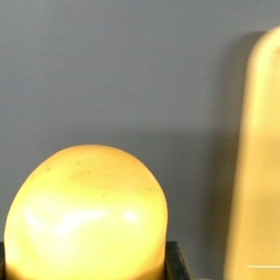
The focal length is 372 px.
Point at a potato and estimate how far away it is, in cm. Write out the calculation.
Position in the image: (88, 247)
Endpoints: (4, 252), (164, 252)
Span in pixels = 164 - 4 = 160 px
True span ~ 6.2 cm
Distance = focal length * true span / span in pixels = 372 * 6.2 / 160 = 14.4 cm
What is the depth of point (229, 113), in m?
0.345
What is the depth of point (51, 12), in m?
0.319
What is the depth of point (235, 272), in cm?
34.8
